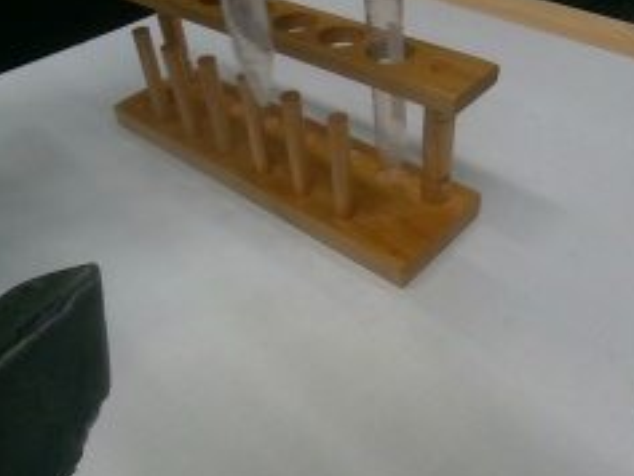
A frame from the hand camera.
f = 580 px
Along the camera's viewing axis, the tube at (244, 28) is 9.0 inches out.
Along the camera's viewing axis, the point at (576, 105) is 14.9 inches out.
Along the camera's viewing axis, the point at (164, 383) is 9.7 inches out.
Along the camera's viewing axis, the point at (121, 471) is 8.6 inches out.
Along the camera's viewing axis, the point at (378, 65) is 10.1 inches out.
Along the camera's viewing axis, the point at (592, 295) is 10.4 inches out.
